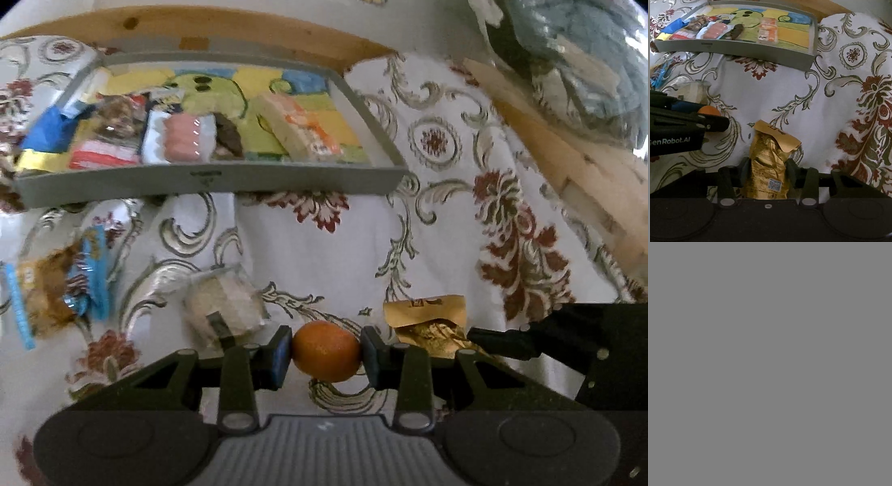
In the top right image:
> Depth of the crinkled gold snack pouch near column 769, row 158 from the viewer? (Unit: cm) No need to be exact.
Around 14 cm.
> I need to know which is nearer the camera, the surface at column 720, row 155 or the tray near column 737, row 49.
Should be the surface at column 720, row 155.
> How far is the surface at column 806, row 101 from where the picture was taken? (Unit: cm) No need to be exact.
Approximately 22 cm.
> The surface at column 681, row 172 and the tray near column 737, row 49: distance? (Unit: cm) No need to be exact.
It's about 20 cm.
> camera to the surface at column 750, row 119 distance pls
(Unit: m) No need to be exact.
Approximately 0.20 m.
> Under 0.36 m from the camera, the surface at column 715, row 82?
Yes.
